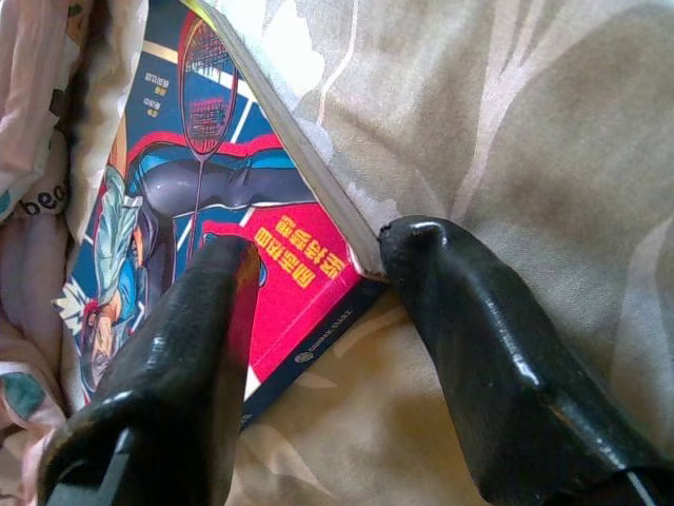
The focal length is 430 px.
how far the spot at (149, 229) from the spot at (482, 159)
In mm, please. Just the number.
151

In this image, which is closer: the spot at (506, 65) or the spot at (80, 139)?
spot at (506, 65)

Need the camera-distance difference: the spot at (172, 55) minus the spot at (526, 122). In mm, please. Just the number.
89

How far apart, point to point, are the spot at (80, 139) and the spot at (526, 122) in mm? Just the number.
324

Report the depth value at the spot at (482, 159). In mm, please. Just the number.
85

